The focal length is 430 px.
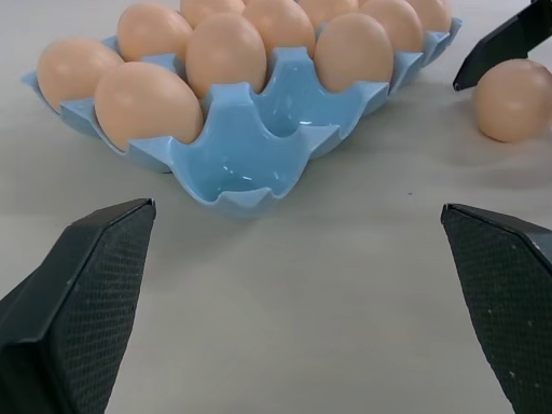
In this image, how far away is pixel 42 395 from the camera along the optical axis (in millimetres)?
59

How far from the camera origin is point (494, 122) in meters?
0.223

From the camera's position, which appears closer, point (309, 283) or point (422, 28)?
point (309, 283)

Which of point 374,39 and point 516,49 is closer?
point 374,39

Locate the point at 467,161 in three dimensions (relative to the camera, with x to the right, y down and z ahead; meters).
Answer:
(0.095, -0.023, 0.210)

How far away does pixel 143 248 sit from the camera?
0.310ft

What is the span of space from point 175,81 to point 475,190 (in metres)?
0.141

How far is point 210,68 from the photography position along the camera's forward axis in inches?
7.44

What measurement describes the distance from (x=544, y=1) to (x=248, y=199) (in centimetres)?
23.0

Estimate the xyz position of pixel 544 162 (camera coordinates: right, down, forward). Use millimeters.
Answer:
(135, -22, 212)

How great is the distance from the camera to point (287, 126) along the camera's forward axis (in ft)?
0.660

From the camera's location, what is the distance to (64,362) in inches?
2.33

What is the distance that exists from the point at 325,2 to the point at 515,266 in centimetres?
21.3

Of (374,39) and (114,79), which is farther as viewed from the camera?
(374,39)

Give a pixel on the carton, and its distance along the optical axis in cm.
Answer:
(250, 150), 17.7 cm

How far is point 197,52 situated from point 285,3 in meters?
0.060

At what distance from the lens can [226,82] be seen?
0.189m

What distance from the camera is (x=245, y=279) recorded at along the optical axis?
151 mm
